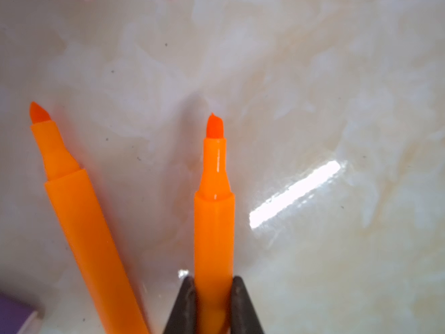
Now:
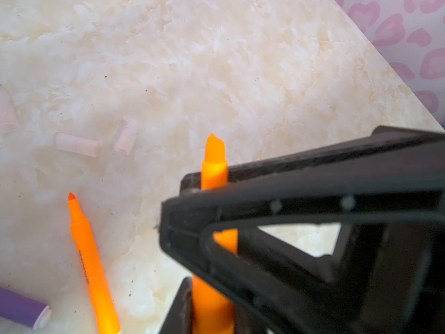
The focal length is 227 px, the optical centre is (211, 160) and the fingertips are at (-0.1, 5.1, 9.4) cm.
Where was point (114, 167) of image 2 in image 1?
[141, 38]
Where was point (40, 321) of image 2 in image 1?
out of view
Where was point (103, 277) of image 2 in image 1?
[124, 281]
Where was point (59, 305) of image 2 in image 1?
[56, 307]
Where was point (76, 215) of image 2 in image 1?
[56, 163]
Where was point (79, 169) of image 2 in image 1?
[57, 36]
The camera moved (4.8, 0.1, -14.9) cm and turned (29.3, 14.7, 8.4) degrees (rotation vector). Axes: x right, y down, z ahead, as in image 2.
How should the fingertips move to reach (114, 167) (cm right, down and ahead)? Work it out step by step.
In image 1: (141, 38)
Lens distortion: small
With the camera's turn undone = (141, 38) rotated by (-29.3, -14.7, -8.4) degrees = (73, 174)
Shift in x = 73 - 114 = -41 px
Pixels from centre = 73 - 211 = -138 px
Depth = (focal length * move right - pixels from centre * move ahead) / shift = (227 * 4.8 - (-138) * (-14.9)) / (-41) = (1089.6 - 2056.2) / (-41) = -966.6 / (-41) = 23.6 cm
Right of the camera = (x - centre x) * depth / focal length = (114 - 211) * 23.6 / 227 = -10.1 cm
Down from the camera = (y - centre y) * depth / focal length = (167 - 160) * 23.6 / 227 = 0.7 cm
Offset = (right, down, depth) - fingertips = (-10.1, 0.7, 23.6) - (-0.1, 5.1, 9.4) = (-10.0, -4.4, 14.2) cm
Between the fingers? no
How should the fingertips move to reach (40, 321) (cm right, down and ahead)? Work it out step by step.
In image 1: out of view, so can't triangulate
Depth ≈ 17.3 cm
Right of the camera ≈ -13.0 cm
Down from the camera ≈ 11.5 cm
Offset = (right, down, depth) - fingertips = (-13.0, 11.5, 17.3) - (-0.1, 5.1, 9.4) = (-12.9, 6.4, 7.9) cm
Between the fingers? no
